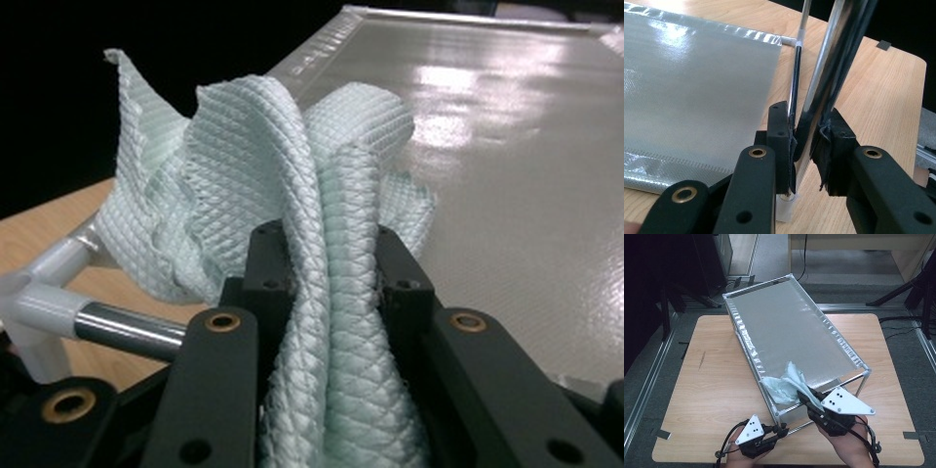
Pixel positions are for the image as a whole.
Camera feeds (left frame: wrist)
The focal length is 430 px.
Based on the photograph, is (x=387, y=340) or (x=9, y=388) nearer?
(x=387, y=340)

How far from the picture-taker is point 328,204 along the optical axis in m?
0.094

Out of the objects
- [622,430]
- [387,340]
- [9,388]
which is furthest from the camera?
[9,388]

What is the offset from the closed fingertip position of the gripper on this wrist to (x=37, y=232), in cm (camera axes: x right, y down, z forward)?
(-29.5, -0.7, 32.2)

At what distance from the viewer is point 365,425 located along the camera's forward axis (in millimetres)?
71

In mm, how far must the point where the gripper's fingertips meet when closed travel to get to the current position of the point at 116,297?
314

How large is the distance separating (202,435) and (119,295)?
0.360 m

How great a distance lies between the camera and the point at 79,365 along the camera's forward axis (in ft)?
1.018

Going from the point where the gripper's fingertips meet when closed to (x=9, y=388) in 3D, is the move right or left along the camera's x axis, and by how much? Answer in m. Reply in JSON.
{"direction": "left", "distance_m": 0.143}

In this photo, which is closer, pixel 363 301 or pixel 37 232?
pixel 363 301

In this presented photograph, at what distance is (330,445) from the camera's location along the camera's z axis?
71 mm

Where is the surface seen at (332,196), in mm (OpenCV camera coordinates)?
(4, -8, 95)

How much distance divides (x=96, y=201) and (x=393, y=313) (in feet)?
1.623

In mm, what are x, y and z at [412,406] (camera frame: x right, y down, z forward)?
(17, 30, 73)

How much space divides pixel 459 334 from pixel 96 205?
1.631ft

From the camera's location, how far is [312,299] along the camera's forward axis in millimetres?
78

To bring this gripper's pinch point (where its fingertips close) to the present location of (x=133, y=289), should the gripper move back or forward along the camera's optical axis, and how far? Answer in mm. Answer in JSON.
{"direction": "forward", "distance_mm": 263}

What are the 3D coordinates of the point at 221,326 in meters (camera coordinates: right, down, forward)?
(-0.015, 0.015, 0.070)

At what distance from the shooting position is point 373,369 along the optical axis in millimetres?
74

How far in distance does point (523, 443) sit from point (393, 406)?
2.5 cm

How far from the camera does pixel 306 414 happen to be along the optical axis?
6.8 centimetres

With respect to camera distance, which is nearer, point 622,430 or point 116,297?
point 622,430

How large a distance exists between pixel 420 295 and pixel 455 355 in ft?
0.046

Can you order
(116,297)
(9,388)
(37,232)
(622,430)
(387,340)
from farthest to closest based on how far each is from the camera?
(37,232)
(116,297)
(9,388)
(387,340)
(622,430)

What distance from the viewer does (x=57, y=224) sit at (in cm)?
44.6

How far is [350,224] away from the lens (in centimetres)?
9.0
